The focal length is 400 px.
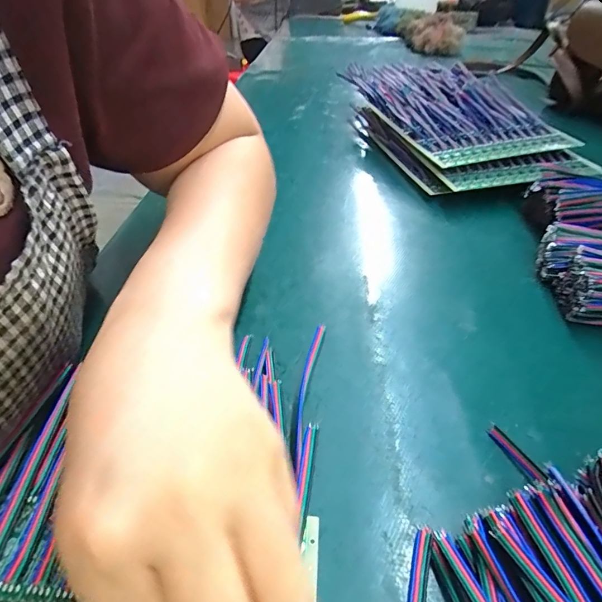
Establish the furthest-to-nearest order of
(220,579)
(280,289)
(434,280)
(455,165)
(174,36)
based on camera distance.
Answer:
(455,165), (434,280), (280,289), (174,36), (220,579)

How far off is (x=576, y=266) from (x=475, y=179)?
147 millimetres

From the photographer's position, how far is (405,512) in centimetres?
18.1

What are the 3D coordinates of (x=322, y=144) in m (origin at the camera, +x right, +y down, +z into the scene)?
(0.028, -0.202, 0.519)

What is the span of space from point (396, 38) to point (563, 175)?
0.857 meters

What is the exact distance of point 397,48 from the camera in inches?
37.97

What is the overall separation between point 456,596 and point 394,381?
0.107 m

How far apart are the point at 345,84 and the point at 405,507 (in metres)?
0.688

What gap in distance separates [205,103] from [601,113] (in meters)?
0.605

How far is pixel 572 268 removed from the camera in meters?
0.284

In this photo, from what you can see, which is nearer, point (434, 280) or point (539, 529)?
point (539, 529)

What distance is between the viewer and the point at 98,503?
0.098 metres

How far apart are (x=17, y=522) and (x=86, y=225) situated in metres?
0.139

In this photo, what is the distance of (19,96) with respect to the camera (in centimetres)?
15.6

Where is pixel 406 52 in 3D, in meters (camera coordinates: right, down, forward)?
(0.242, -0.570, 0.926)

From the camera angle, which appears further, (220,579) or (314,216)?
(314,216)

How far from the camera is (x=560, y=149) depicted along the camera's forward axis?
42.3 cm

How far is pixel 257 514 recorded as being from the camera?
0.111 metres

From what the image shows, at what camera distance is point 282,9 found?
155.6 cm

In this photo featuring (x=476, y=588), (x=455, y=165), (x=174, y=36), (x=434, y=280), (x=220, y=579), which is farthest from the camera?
(x=455, y=165)

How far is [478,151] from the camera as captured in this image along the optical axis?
0.405 m

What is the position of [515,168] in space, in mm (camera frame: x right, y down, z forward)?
(212, -131, 398)

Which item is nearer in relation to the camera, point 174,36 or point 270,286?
point 174,36
